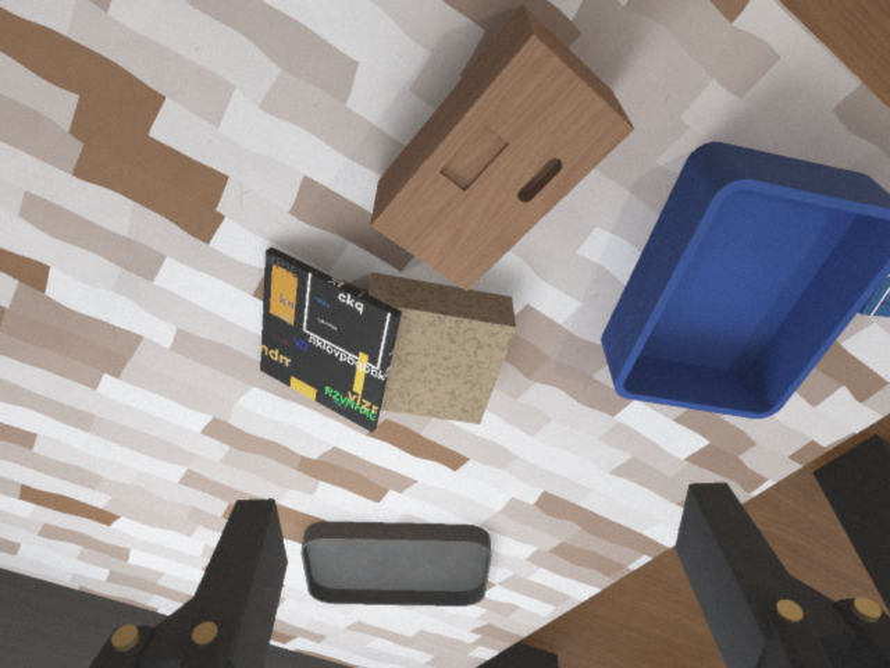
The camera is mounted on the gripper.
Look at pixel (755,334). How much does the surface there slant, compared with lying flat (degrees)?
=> 0
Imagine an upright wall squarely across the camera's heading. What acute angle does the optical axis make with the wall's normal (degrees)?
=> 50
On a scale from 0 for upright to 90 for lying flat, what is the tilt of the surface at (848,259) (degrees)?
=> 0
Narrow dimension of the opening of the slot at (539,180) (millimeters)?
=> 9
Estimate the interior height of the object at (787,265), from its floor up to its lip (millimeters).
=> 47
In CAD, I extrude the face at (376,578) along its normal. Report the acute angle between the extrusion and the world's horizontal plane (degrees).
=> 90
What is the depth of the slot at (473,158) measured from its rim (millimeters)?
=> 3
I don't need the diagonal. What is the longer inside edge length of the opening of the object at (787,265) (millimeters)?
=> 168
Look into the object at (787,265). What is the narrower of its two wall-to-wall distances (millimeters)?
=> 121
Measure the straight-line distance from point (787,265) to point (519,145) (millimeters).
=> 238
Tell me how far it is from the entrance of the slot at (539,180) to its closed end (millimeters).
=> 11
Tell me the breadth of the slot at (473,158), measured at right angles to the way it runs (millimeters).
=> 19
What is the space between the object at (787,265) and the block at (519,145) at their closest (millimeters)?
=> 69
